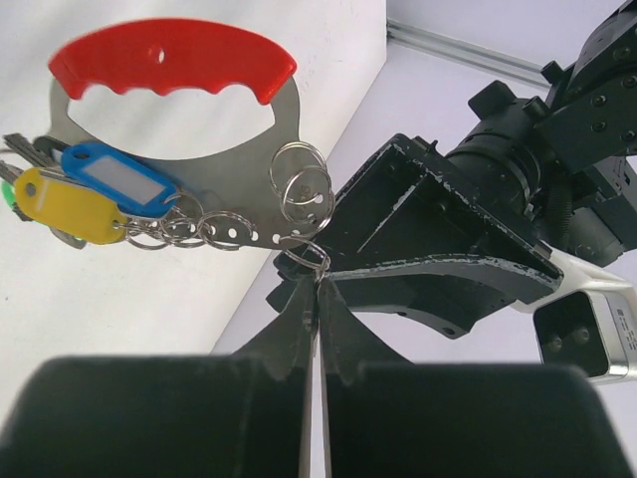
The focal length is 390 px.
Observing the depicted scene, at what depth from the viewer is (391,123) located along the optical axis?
2.642 ft

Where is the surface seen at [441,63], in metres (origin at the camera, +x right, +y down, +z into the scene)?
(0.261, -0.387, 0.826)

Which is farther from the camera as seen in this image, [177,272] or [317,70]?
[317,70]

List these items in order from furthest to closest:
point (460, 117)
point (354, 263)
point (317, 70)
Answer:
point (460, 117), point (317, 70), point (354, 263)

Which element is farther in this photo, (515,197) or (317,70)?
(317,70)

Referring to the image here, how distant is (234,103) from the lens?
1.507ft

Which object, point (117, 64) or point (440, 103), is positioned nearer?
point (117, 64)

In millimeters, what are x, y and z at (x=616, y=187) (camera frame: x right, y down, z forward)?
(172, -33, 222)

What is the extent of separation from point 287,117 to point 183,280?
0.439 m

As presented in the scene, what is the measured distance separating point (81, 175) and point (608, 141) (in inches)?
9.44

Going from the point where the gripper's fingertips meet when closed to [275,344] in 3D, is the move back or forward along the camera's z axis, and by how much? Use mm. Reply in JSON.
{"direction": "back", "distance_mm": 62}

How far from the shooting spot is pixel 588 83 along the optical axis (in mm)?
186

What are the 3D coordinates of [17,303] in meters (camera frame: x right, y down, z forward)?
(-0.257, 0.050, 0.327)

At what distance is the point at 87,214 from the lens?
14.4 cm

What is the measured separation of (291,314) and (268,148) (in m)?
0.069

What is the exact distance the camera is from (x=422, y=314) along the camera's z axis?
0.229 meters

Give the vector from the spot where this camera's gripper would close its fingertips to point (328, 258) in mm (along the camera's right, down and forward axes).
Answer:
(5, -11, 16)

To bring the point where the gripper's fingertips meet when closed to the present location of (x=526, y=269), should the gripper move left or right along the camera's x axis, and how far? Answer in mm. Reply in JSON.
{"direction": "right", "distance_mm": 93}

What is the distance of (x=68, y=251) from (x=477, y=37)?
0.808 m

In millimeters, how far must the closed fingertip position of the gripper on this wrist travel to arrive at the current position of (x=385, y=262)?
40

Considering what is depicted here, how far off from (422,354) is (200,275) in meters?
0.392

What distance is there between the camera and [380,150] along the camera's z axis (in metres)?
0.184

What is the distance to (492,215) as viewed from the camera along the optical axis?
172mm

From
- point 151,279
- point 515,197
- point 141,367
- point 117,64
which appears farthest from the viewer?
point 151,279

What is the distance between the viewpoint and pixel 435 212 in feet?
0.599

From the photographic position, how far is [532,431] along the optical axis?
0.030 metres

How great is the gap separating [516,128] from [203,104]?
12.45 inches
